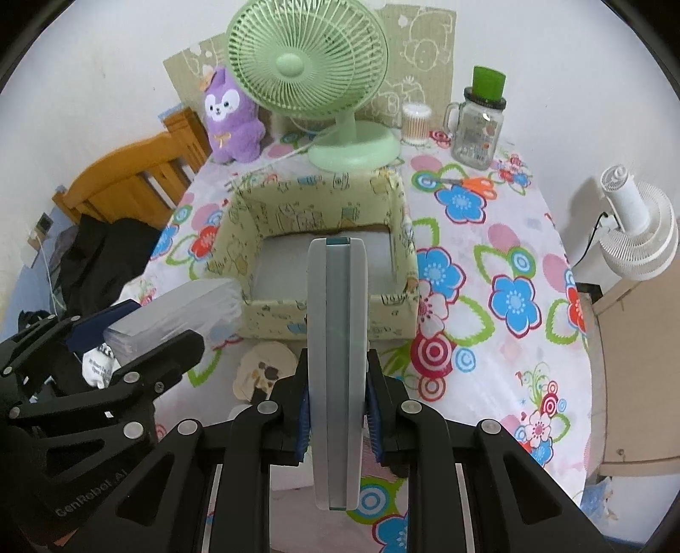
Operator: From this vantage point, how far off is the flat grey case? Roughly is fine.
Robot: 86 mm
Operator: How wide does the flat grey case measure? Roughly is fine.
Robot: 20 mm
